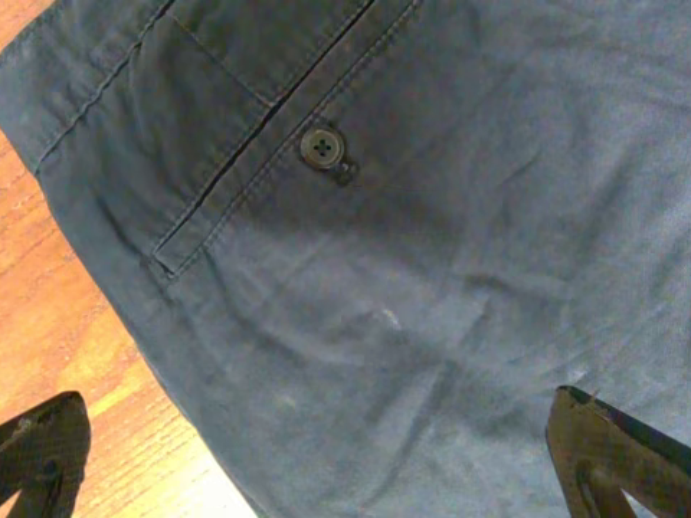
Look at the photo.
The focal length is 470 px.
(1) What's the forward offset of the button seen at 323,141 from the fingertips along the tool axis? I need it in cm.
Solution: 9.5
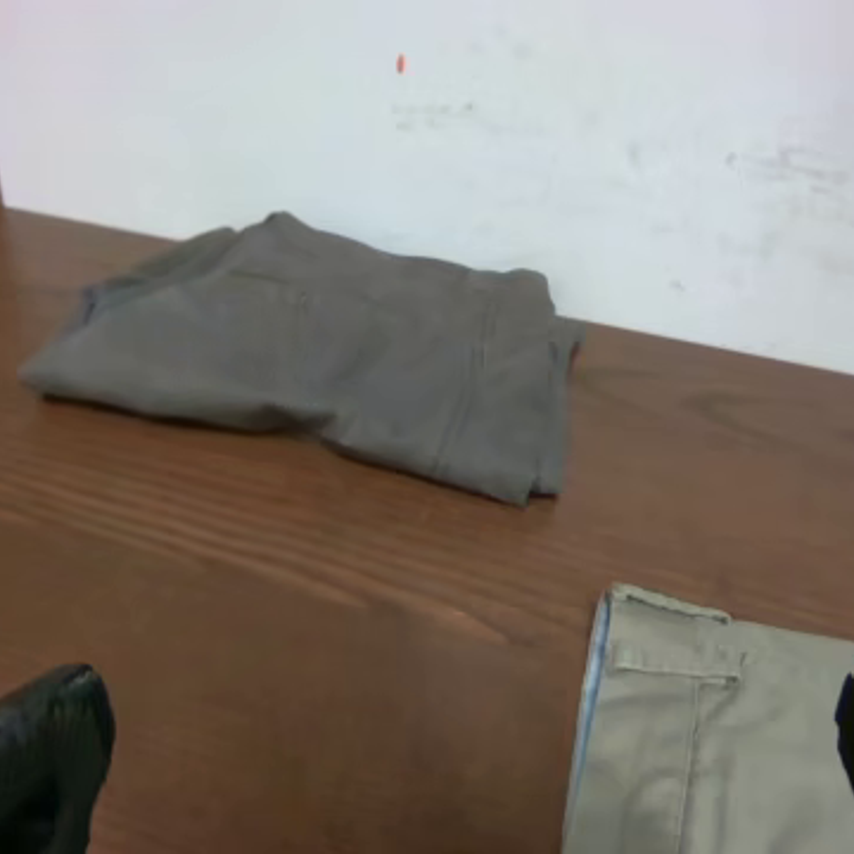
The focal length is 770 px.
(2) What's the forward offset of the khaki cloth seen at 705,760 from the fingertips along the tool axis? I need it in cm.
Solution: 12.4
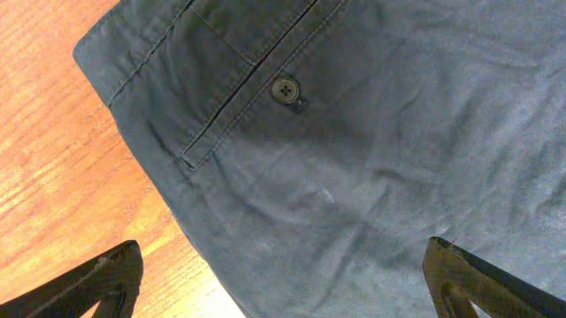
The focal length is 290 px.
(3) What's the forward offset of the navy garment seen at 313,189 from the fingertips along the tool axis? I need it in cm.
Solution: 7.2
